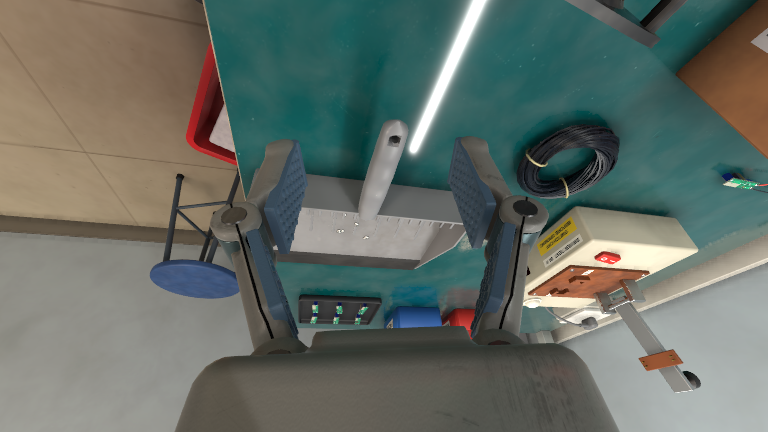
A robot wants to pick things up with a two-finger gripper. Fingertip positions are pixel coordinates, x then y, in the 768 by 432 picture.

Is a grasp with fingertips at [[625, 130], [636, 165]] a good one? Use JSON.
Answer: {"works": false, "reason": "slips"}

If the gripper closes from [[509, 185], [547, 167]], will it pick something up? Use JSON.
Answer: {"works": true}

